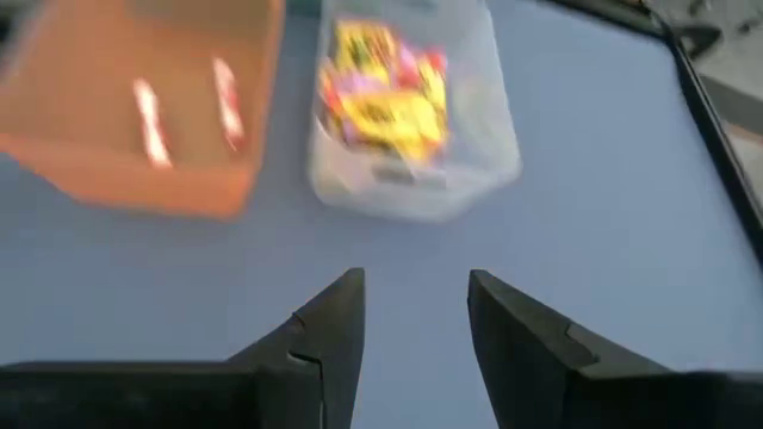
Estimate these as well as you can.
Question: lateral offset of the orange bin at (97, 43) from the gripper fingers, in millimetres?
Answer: Left 209 mm

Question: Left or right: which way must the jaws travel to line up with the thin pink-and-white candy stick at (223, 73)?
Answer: Left

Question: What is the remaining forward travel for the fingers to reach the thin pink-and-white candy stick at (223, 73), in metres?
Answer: Roughly 0.232 m

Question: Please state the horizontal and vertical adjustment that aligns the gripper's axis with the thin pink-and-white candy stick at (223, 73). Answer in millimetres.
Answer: Left 139 mm, then up 55 mm

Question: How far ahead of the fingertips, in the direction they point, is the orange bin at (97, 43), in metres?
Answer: Roughly 0.193 m

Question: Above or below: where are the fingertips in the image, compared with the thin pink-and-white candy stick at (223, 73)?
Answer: Below

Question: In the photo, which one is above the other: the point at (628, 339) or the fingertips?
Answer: The fingertips

